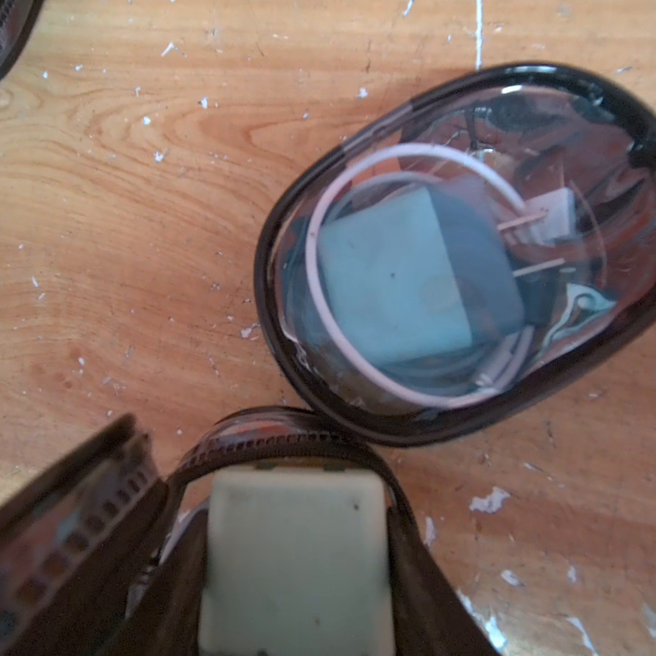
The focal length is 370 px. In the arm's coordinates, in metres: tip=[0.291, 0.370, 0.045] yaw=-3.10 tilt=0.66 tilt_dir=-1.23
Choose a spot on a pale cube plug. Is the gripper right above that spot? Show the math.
Pale cube plug: at (293, 556)
Where the gripper would land: (302, 529)
Gap right in the image ≈ 0.003 m
Gap up in the image ≈ 0.002 m
Image right, in the arm's axes = (cos(yaw), sin(yaw)) = (cos(-3.10), sin(-3.10)) = (-0.999, -0.042)
Image up, in the arm's axes = (-sin(yaw), cos(yaw)) = (0.042, -0.999)
Move = gap right · image right + gap up · image up = 0.003 · (-0.999, -0.042) + 0.002 · (0.042, -0.999) = (-0.003, -0.002) m
Goal = tip + move = (0.291, 0.370) + (-0.003, -0.002) = (0.288, 0.368) m
Length of the move = √((-0.003)² + (-0.002)²) = 0.004 m
Lined up (within 0.02 m)? 0.004 < 0.02, so yes
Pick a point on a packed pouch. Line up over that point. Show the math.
Packed pouch: at (474, 256)
Where the gripper would land: (302, 529)
Gap right in the image ≈ 0.045 m
Gap up in the image ≈ 0.064 m
Image right, in the arm's axes = (cos(yaw), sin(yaw)) = (cos(-3.10), sin(-3.10)) = (-0.999, -0.042)
Image up, in the arm's axes = (-sin(yaw), cos(yaw)) = (0.042, -0.999)
Move = gap right · image right + gap up · image up = 0.045 · (-0.999, -0.042) + 0.064 · (0.042, -0.999) = (-0.042, -0.066) m
Goal = tip + move = (0.291, 0.370) + (-0.042, -0.066) = (0.249, 0.304) m
Length of the move = √((-0.042)² + (-0.066)²) = 0.078 m
Lined up already (within 0.02 m)? 0.078 ≥ 0.02, so no
